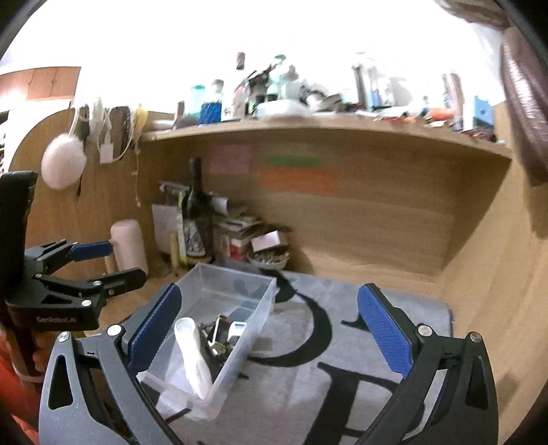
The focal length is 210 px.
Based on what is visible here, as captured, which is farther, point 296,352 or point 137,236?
point 137,236

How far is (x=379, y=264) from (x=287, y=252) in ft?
0.801

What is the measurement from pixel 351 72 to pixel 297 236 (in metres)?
0.438

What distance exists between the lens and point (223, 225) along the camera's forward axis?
1.667ft

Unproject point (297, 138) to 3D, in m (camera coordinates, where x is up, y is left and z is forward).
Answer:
(0.189, -0.060, 0.419)

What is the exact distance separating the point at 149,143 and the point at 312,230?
19.81 inches

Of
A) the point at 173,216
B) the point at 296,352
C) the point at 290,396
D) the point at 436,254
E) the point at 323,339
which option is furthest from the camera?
the point at 173,216

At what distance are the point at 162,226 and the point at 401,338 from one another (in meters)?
0.605

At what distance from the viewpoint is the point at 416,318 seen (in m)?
0.325

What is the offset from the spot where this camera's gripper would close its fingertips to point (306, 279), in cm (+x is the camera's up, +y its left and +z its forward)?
(-9.0, -8.9, 36.7)

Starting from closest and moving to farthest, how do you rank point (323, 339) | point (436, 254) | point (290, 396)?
1. point (290, 396)
2. point (323, 339)
3. point (436, 254)

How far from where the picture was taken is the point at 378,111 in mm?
278

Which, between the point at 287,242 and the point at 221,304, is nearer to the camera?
the point at 221,304

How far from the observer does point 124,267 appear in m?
0.426

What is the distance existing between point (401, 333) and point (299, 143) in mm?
497

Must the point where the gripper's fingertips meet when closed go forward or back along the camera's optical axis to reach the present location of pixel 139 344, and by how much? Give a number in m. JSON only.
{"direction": "back", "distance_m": 0.067}

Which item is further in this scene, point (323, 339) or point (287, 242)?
point (287, 242)

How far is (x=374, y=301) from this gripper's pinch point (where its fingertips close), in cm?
6.4

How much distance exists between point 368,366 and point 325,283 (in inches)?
9.66

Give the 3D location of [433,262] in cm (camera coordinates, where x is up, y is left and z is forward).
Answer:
(-8.8, -41.5, 41.0)

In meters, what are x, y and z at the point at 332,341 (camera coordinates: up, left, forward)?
(-0.196, -0.109, 0.313)

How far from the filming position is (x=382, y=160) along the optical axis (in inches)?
16.38

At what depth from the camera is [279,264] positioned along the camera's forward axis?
511 mm

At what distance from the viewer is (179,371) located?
236 mm

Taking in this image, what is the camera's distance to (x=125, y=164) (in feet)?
1.409

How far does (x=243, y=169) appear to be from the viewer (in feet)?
1.900

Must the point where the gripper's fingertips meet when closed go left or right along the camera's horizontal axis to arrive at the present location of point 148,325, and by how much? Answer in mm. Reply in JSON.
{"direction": "left", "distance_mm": 51}
